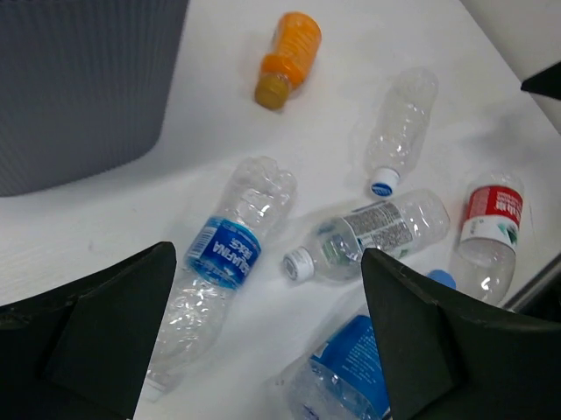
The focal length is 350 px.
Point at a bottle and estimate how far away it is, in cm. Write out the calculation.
Pixel: (285, 69)
Edge pixels: (268, 107), (307, 16)
Size in pixels = √((307 - 268)² + (107 - 16)²) = 99 px
Real size ≈ 12.2 cm
Distance from the camera = focal length × real size / size in pixels = 350 × 12.2 / 99 = 43.1 cm
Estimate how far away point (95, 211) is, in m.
0.314
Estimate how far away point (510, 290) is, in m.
0.459
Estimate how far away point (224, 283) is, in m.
0.293
